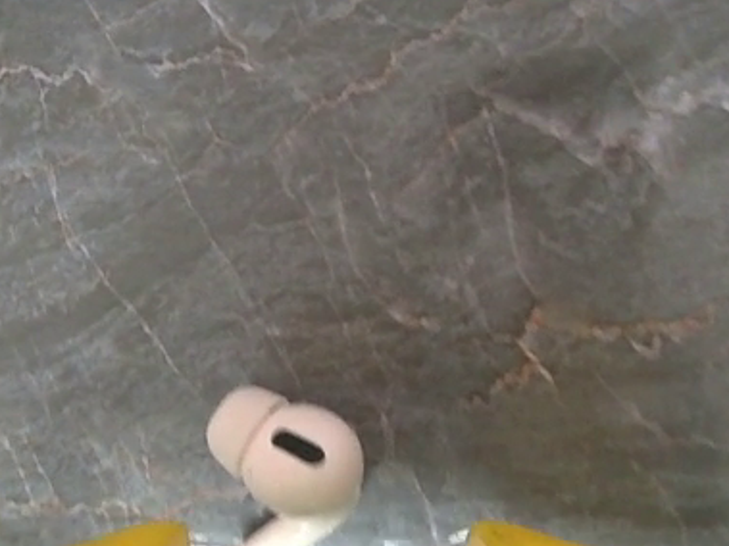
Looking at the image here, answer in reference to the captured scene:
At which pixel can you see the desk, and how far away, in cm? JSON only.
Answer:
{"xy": [472, 108], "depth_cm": 9.8}

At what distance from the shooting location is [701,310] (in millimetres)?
96

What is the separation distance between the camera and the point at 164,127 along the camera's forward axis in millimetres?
107

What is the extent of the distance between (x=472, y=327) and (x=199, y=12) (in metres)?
0.057

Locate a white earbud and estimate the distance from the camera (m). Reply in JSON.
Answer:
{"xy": [287, 471], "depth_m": 0.097}

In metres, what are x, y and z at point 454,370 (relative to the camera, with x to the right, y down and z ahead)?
(0.012, 0.013, 0.104)

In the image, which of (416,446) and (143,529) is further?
(416,446)

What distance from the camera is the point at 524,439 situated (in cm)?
10.4

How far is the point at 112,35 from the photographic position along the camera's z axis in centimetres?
10.6

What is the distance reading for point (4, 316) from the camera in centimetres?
11.8

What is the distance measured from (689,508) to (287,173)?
7.0 centimetres

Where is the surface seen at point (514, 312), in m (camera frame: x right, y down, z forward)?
(0.020, 0.005, 0.101)

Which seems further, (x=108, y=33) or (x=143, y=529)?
(x=108, y=33)

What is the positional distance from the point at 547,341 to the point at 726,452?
0.027m

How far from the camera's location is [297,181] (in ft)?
0.342

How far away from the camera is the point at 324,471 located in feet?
0.316

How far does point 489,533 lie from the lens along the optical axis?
86mm

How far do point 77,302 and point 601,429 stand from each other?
0.079 meters
